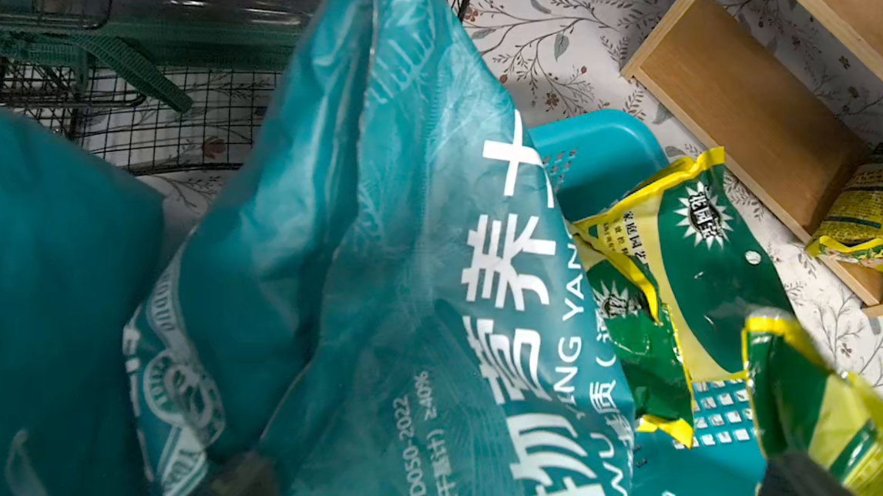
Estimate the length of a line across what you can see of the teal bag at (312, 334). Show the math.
Physical span: about 12.2 cm
Opposite edges: (135, 401), (569, 238)
Apparent span = sqrt((569 - 135)^2 + (401 - 238)^2) = 464 px
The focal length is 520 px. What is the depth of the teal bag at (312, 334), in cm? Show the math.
Depth = focal length * physical span / apparent span = 520 * 12.2 / 464 = 13.7 cm
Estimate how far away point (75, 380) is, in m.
0.102
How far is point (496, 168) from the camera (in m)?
0.158
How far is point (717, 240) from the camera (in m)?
0.286
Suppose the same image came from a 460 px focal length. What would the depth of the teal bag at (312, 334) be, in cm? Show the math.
Depth = focal length * physical span / apparent span = 460 * 12.2 / 464 = 12.1 cm
